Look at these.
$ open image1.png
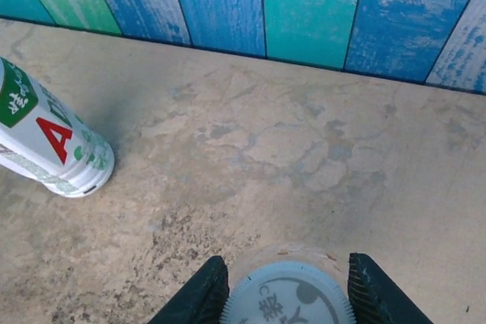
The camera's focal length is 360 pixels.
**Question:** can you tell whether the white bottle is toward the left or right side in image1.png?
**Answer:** Left

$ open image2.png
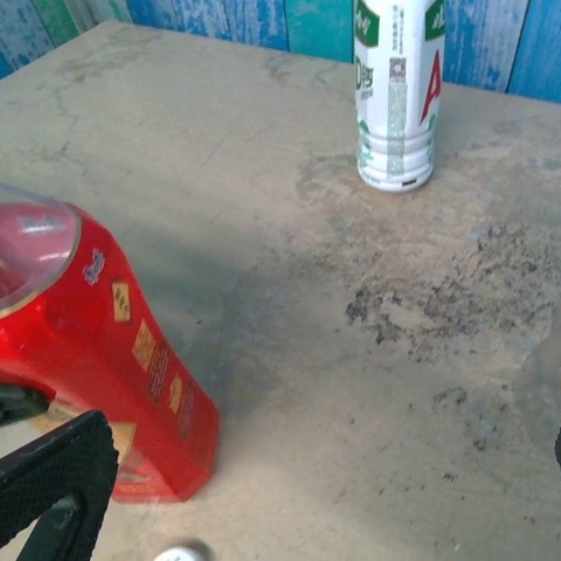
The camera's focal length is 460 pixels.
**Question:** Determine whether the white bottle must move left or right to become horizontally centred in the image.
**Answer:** Left

